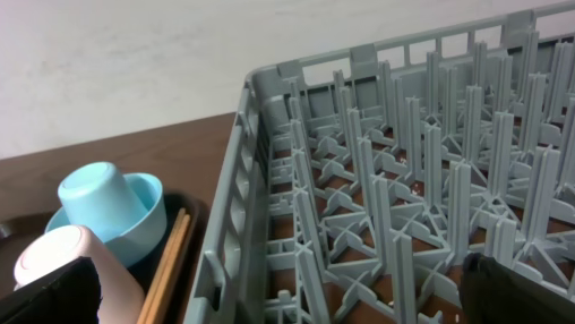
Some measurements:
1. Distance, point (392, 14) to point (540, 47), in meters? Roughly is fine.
0.19 meters.
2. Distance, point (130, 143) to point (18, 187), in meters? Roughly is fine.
0.18 meters.
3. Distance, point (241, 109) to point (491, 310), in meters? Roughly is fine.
0.31 meters.
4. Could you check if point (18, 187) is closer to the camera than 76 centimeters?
Yes.
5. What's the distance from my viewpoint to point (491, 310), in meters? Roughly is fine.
0.08 meters.
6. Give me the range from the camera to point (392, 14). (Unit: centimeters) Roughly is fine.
53 centimeters.
